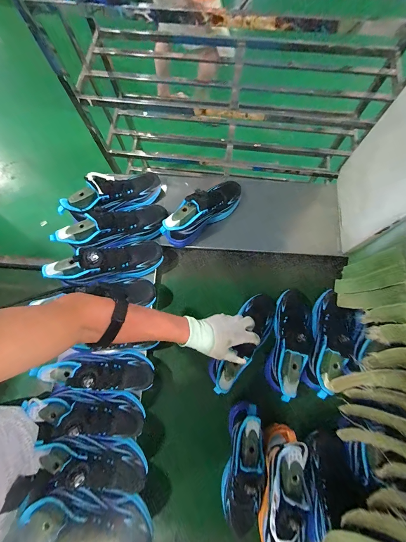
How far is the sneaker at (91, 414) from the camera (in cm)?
55.1
